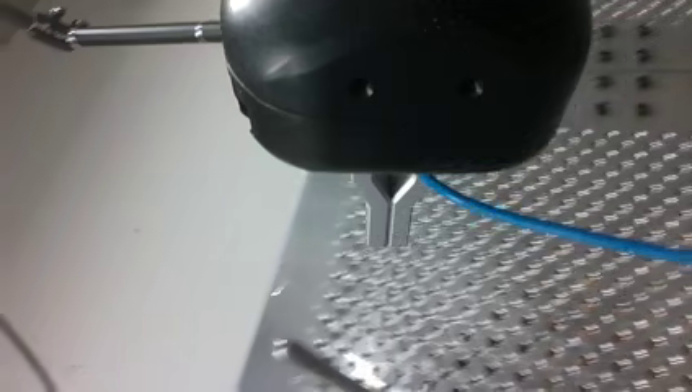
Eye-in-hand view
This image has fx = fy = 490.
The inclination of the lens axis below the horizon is 54°.
